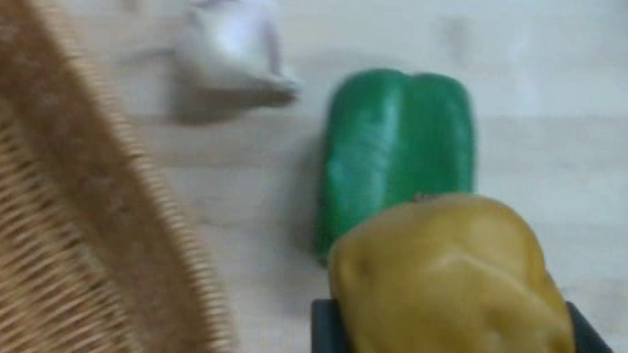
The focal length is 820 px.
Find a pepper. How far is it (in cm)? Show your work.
Pixel: (394, 147)
Opposite edges: (321, 163), (475, 176)
Size in the image = sqrt((475 - 321)^2 + (176 - 163)^2) = 155 px
Physical size ≈ 5.9 cm
Depth = focal length * physical size / size in the image = 820 * 5.9 / 155 = 31.2 cm
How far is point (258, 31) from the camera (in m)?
0.34
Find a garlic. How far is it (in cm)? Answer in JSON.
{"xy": [227, 37], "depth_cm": 33.4}
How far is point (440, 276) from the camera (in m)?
0.15
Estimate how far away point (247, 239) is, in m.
0.36
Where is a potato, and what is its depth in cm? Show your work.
Pixel: (455, 331)
Opposite edges: (346, 331), (573, 331)
Size in the image = 573 - 346 = 227 px
Physical size ≈ 4.2 cm
Depth = focal length * physical size / size in the image = 820 * 4.2 / 227 = 15.2 cm
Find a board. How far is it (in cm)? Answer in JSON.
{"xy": [522, 4], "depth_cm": 37.7}
